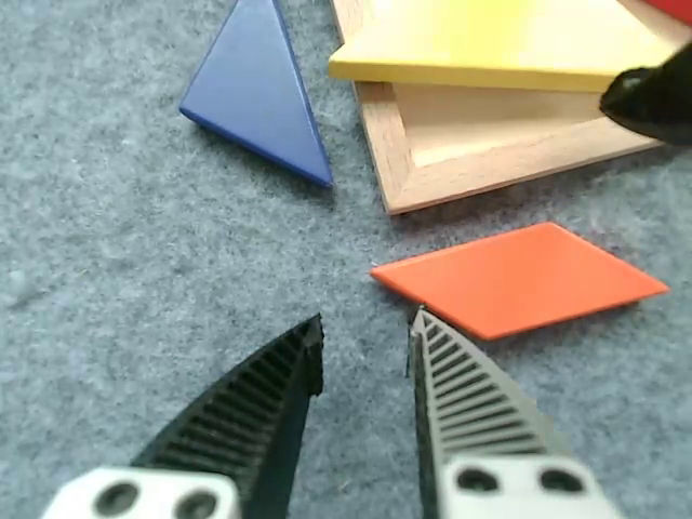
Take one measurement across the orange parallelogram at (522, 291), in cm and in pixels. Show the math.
True size ≈ 2.5 cm
Opposite edges: (507, 233), (532, 328)
Apparent size = √((532 − 507)² + (328 − 233)²) = 98 px
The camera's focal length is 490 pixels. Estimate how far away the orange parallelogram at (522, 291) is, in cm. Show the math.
Distance = focal length × true size ÷ apparent size = 490 × 2.5 ÷ 98 = 12.5 cm
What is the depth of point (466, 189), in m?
0.126
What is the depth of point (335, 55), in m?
0.122
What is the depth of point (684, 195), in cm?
13.2
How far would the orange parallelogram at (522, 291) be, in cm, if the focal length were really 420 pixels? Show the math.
Distance = focal length × true size ÷ apparent size = 420 × 2.5 ÷ 98 = 10.7 cm
